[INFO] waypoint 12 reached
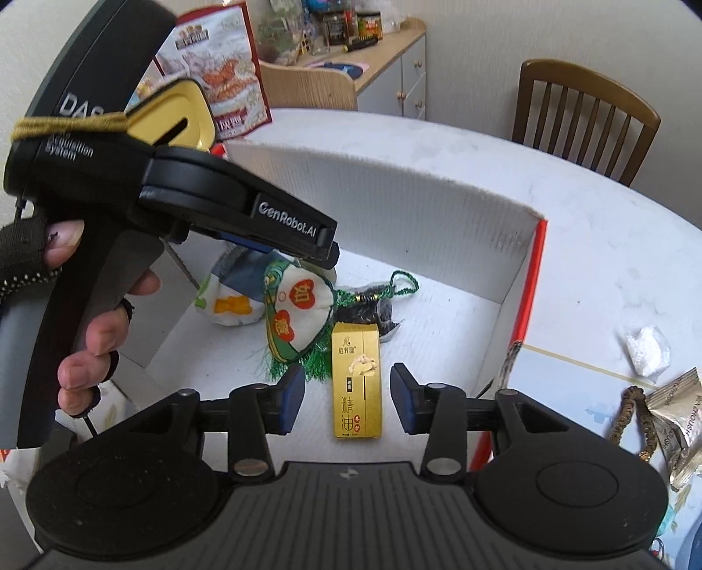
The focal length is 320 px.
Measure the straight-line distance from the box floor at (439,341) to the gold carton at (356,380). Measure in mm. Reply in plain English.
About 86mm, straight-line.

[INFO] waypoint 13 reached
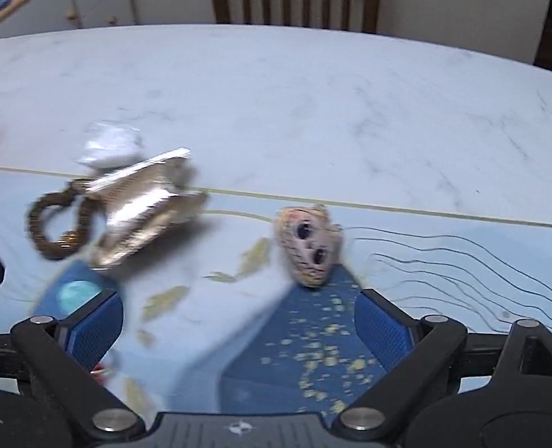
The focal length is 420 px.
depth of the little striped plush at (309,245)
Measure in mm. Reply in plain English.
Maybe 259mm.

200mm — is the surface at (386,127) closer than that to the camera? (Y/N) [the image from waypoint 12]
N

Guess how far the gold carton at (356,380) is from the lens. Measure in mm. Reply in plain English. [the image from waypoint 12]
Looks like 200mm.

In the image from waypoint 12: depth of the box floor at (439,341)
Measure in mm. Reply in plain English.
About 251mm from the camera.

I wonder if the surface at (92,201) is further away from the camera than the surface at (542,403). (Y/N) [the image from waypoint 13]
Y

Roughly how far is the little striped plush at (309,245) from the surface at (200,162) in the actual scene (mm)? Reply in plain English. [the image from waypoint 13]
It comes to 142mm.

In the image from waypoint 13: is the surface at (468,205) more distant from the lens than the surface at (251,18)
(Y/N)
N

